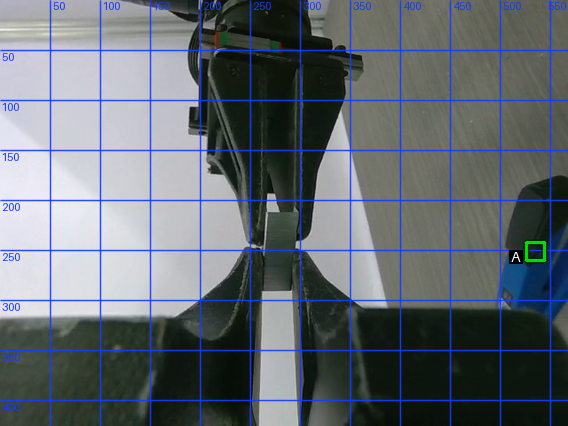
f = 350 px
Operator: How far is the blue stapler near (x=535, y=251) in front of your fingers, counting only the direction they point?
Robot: 5.4 centimeters
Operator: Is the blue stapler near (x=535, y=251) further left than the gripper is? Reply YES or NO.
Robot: NO
